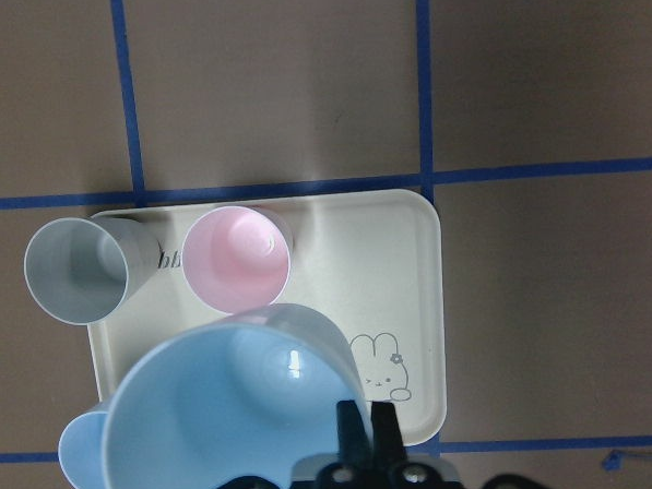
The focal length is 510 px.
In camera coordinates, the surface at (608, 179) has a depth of 15.6 inches.
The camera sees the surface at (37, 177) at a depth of 16.9 inches.
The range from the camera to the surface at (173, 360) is 7.1 inches.
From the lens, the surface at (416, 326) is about 16.8 inches away.
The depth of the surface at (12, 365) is 18.1 inches.
